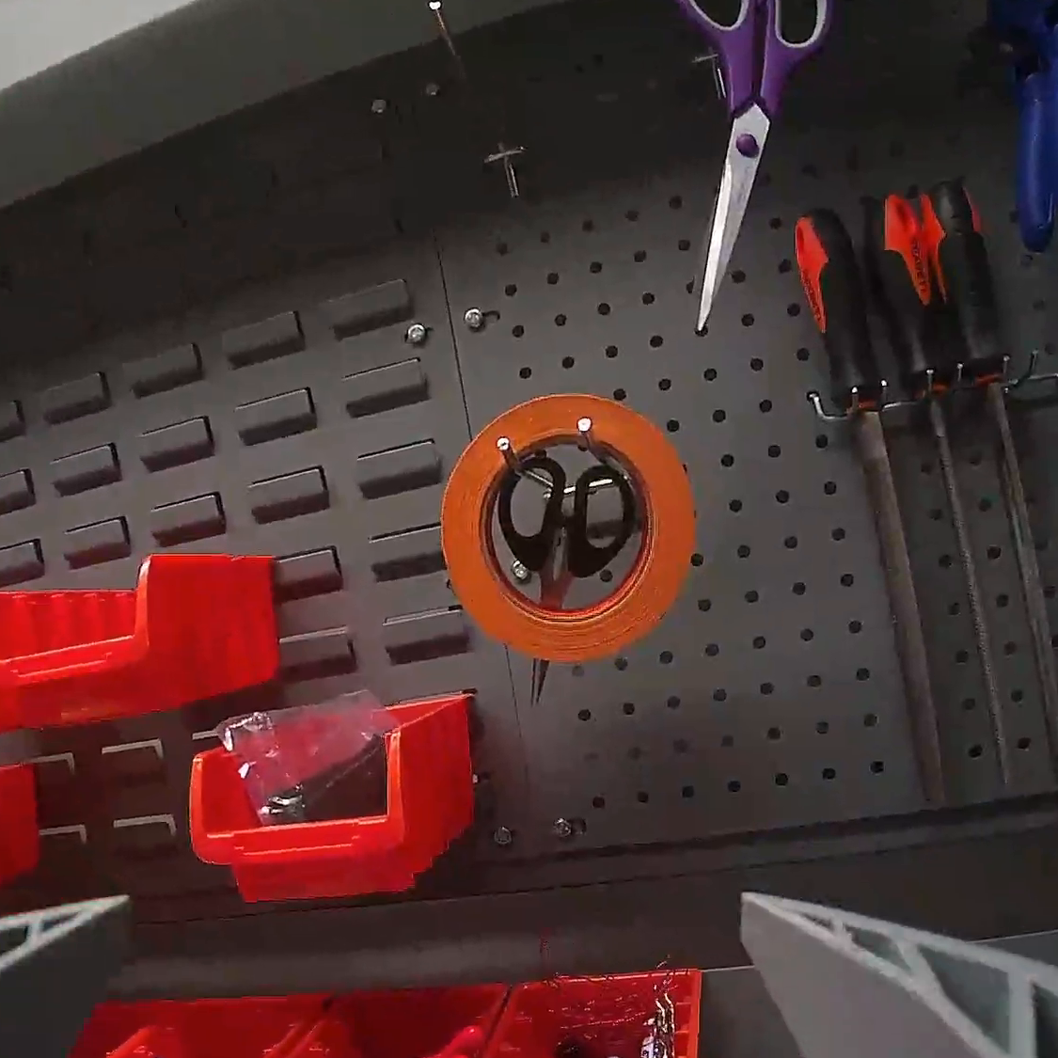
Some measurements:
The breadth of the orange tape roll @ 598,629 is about 11.1cm.
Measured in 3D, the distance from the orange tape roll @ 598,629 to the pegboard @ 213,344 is 33.4cm.
